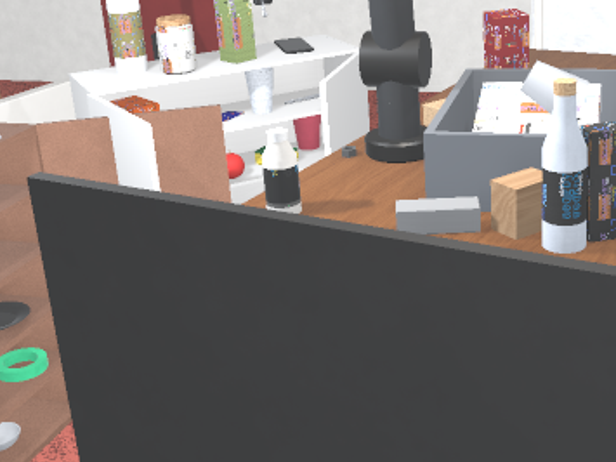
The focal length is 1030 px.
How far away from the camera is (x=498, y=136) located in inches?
57.58

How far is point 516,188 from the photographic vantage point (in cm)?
138.4

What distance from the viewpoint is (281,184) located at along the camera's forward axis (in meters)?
1.542

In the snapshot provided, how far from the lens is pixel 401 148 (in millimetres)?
1736

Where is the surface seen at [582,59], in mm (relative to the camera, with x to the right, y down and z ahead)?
(640, -399, 2333)

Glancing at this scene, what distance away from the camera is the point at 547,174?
1327 mm

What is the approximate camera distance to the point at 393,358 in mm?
1067

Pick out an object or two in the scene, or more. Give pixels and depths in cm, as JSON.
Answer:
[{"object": "block", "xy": [517, 204], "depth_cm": 139.0}, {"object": "bottle", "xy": [564, 176], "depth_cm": 131.2}]

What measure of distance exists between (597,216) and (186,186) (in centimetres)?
122.2

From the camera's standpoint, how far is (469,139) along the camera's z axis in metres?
1.478

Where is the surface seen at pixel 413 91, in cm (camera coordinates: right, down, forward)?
(18.1, -23.9, 173.6)

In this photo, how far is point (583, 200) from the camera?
1333mm
